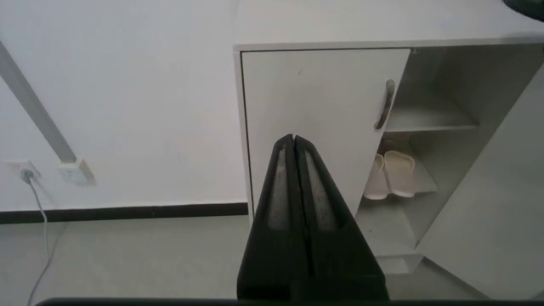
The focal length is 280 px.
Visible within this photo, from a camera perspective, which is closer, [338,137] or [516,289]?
[338,137]

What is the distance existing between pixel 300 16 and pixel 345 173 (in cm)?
30.4

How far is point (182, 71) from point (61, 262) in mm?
802

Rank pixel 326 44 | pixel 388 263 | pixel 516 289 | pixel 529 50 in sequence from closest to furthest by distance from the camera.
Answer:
pixel 326 44 < pixel 529 50 < pixel 516 289 < pixel 388 263

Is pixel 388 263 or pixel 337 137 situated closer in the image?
pixel 337 137

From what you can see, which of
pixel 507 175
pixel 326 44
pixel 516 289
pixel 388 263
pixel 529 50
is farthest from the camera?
pixel 388 263

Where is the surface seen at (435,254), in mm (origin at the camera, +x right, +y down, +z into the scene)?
(468, 281, 787)

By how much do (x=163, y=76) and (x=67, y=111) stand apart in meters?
0.296

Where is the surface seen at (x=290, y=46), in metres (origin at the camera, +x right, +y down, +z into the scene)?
(0.027, -0.148, 0.380)

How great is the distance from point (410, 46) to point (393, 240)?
0.651 metres

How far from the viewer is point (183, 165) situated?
0.903 metres

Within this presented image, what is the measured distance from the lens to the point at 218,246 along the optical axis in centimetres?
98.9

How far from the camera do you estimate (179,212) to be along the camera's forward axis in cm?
104.8

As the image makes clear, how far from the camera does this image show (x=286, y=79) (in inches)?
16.27

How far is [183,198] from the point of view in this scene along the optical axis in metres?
1.009

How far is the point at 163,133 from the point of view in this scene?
81.8cm

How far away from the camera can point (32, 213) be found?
3.376 ft

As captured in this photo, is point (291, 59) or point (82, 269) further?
point (82, 269)

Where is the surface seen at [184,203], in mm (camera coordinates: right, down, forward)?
(-313, 176, 1026)

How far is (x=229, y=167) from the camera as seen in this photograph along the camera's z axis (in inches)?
36.35

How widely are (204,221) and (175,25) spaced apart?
69.2 centimetres

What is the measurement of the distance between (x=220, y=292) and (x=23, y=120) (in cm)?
75.1

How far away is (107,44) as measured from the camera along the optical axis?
646mm
